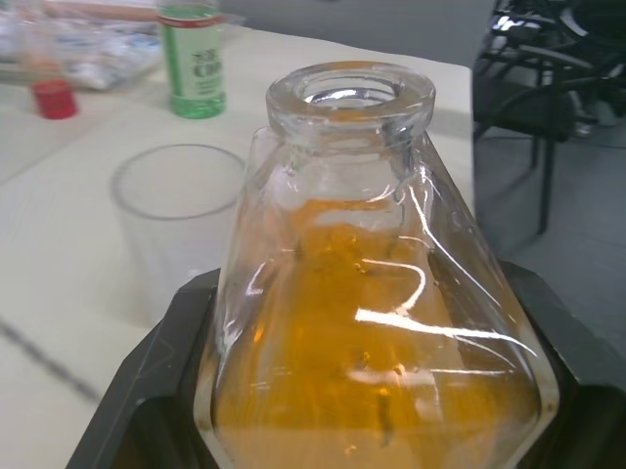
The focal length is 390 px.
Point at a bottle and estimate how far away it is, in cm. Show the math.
Position in the image: (190, 21)
Opposite edges: (166, 59), (221, 58)
Span in pixels = √((221 − 166)² + (59 − 58)²) = 55 px
True span ≈ 5.7 cm
Depth = focal length × true span / span in pixels = 390 × 5.7 / 55 = 40.4 cm
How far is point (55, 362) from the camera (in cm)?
21.0
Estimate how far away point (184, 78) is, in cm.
40.4
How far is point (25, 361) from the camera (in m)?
0.209
